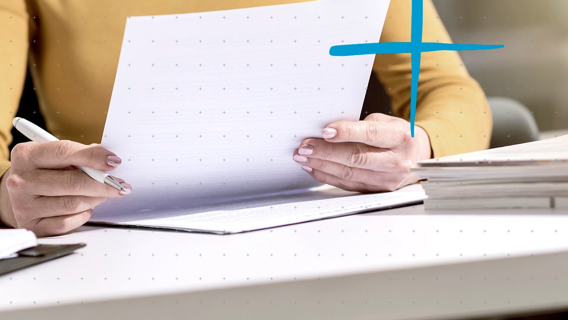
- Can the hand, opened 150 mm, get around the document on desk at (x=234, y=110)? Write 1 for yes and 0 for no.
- 0
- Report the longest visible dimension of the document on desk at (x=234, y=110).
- roughly 301 mm
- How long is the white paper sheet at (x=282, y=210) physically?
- roughly 266 mm
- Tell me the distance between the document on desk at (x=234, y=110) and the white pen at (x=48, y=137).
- roughly 171 mm
